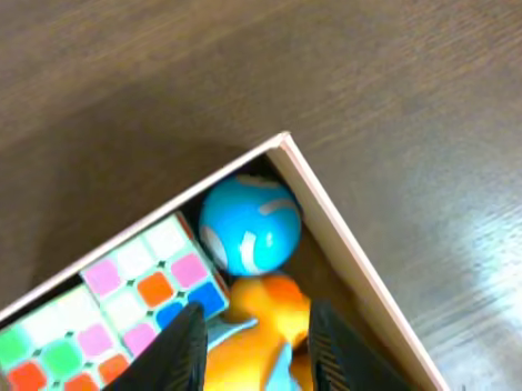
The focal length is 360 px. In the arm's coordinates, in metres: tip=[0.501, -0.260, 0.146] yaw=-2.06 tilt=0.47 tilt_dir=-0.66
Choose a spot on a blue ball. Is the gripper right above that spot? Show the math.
Blue ball: at (251, 220)
Spot straight below the gripper: (243, 257)
Error right in the image ≈ 0.004 m
Error up in the image ≈ 0.019 m
Image right, in the arm's axes = (cos(yaw), sin(yaw)) = (cos(-2.06), sin(-2.06)) = (-0.470, -0.883)
Image up, in the arm's axes = (-sin(yaw), cos(yaw)) = (0.883, -0.470)
Move = error right × image right + error up × image up = 0.004 × (-0.470, -0.883) + 0.019 × (0.883, -0.470) = (0.015, -0.012) m
New position = tip + move = (0.501, -0.260) + (0.015, -0.012) = (0.516, -0.272) m
Length of the move = √(0.015² + (-0.012)²) = 0.019 m
Lined up (within 0.02 m)? 0.019 < 0.02, so yes
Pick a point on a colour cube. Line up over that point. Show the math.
Colour cube: at (154, 274)
Spot straight below the gripper: (243, 257)
Error right in the image ≈ -0.045 m
Error up in the image ≈ -0.009 m
Image right, in the arm's axes = (cos(yaw), sin(yaw)) = (cos(-2.06), sin(-2.06)) = (-0.470, -0.883)
Image up, in the arm's axes = (-sin(yaw), cos(yaw)) = (0.883, -0.470)
Move = error right × image right + error up × image up = -0.045 × (-0.470, -0.883) + (-0.009) × (0.883, -0.470) = (0.013, 0.044) m
New position = tip + move = (0.501, -0.260) + (0.013, 0.044) = (0.514, -0.216) m
Length of the move = √(0.013² + 0.044²) = 0.046 m
Lined up before moving (within 0.02 m)? 0.046 ≥ 0.02, so no
